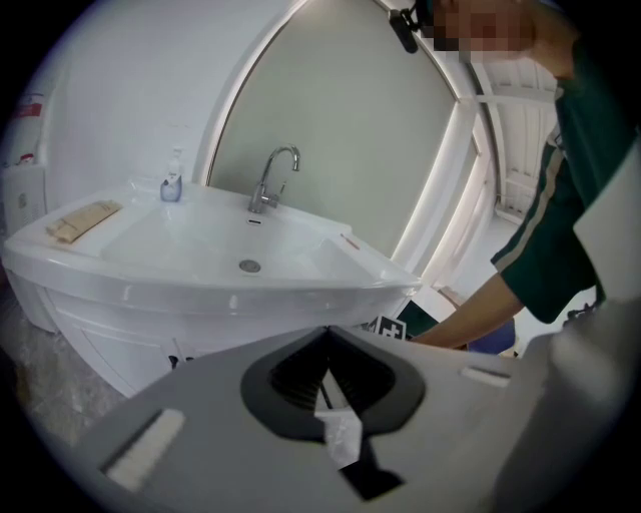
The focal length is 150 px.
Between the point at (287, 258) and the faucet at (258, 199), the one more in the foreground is the faucet at (258, 199).
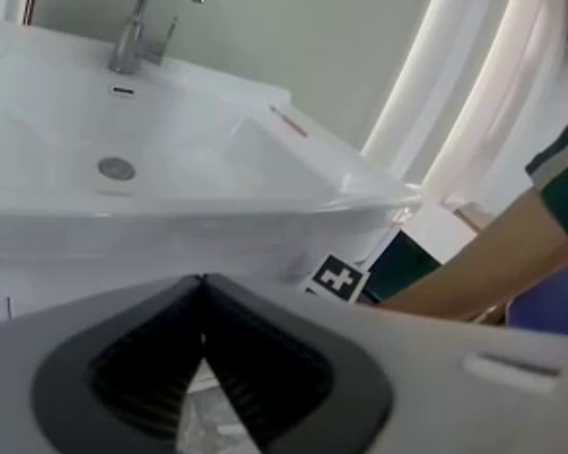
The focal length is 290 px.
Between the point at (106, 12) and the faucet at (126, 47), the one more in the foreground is the faucet at (126, 47).
